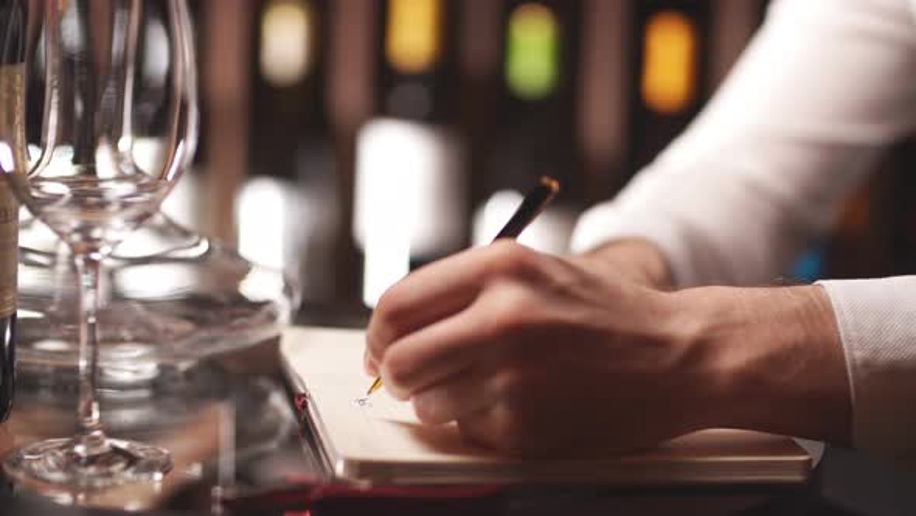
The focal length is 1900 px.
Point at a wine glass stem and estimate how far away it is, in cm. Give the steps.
Position in the image: (89, 356)
Endpoints: (87, 252), (89, 454)
Size in pixels = √((89 - 87)² + (454 - 252)²) = 202 px
Actual size ≈ 7.6 cm
Depth = focal length × actual size / size in pixels = 1900 × 7.6 / 202 = 71.5 cm
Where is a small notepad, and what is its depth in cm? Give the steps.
Position in the image: (449, 457)
Endpoints: (295, 387), (803, 481)
Size in pixels = √((803 - 295)² + (481 - 387)²) = 517 px
Actual size ≈ 19.4 cm
Depth = focal length × actual size / size in pixels = 1900 × 19.4 / 517 = 71.3 cm
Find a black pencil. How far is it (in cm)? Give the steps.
Position in the image: (514, 224)
Endpoints: (367, 395), (555, 179)
Size in pixels = √((555 - 367)² + (395 - 179)²) = 286 px
Actual size ≈ 11.5 cm
Depth = focal length × actual size / size in pixels = 1900 × 11.5 / 286 = 76.4 cm
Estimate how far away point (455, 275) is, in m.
0.71
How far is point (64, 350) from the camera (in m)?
0.87
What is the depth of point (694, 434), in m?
0.75
